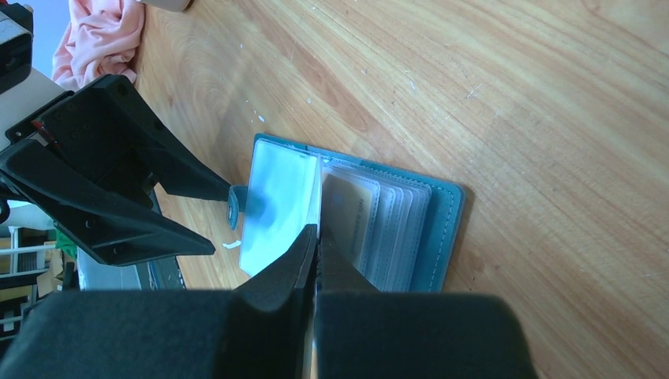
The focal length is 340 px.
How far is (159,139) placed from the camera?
0.243 meters

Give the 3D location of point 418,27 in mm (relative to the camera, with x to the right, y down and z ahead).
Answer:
(40, -73, 155)

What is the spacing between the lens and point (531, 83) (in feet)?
0.398

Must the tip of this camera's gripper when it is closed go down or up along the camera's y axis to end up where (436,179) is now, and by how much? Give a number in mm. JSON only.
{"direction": "up", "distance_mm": 23}

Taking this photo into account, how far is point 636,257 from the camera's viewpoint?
100 millimetres

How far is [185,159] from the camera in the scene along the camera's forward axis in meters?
0.248

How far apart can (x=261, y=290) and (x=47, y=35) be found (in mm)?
797

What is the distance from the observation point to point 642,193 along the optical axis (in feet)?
0.327

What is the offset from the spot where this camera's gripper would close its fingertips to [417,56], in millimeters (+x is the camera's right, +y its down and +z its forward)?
(45, -79, 6)

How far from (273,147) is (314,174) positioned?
0.047 meters

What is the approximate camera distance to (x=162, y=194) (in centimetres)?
40.6

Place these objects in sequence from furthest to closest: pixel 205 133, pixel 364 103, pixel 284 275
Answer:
1. pixel 205 133
2. pixel 364 103
3. pixel 284 275

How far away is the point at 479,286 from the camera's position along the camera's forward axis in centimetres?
13.4

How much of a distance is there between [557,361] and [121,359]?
135mm

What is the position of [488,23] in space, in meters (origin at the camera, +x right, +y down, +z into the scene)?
(0.062, -0.064, 0.132)

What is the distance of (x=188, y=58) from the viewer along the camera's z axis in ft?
1.150

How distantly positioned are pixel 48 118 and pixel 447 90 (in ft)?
0.746

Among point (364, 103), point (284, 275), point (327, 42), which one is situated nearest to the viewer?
point (284, 275)

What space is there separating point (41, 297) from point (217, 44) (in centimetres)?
463.4

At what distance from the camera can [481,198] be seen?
13.4 centimetres

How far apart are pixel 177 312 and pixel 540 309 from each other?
0.417 ft

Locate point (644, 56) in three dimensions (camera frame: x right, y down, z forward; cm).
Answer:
(9.3, -3.9, 10.0)

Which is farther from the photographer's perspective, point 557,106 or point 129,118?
point 129,118

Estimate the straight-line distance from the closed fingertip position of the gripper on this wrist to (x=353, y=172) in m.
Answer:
0.032

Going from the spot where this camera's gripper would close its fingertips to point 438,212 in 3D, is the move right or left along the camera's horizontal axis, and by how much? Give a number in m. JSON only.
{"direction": "right", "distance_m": 0.050}

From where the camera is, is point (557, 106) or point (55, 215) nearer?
point (557, 106)

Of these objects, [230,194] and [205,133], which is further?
[205,133]
